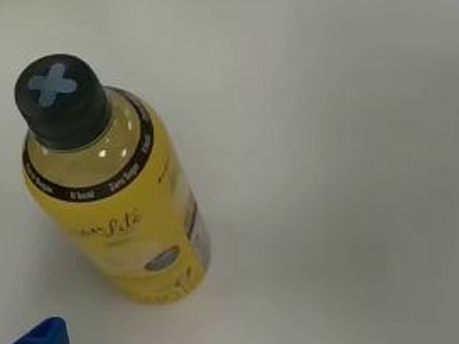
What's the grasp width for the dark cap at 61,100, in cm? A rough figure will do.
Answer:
Around 3 cm.
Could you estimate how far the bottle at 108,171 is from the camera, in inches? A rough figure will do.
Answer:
Around 10 in.
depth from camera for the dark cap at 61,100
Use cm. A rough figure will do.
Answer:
Around 24 cm.
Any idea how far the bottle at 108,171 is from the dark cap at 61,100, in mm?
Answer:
Around 40 mm.
